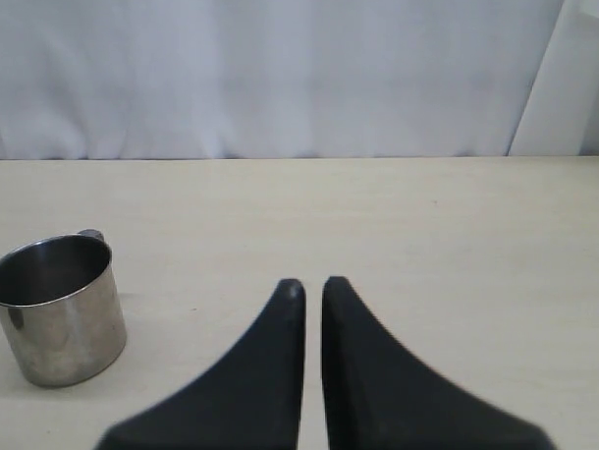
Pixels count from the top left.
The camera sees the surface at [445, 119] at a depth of 27 inches.
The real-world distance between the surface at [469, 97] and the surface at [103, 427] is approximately 23 inches.
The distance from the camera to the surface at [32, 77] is 25 inches.
